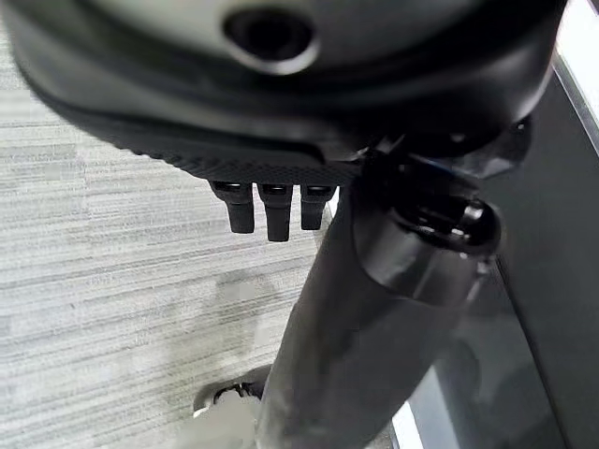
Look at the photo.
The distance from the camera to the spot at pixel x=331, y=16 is 0.04 meters.
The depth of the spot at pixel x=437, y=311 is 0.07 meters.
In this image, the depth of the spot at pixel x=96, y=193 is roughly 0.57 meters.
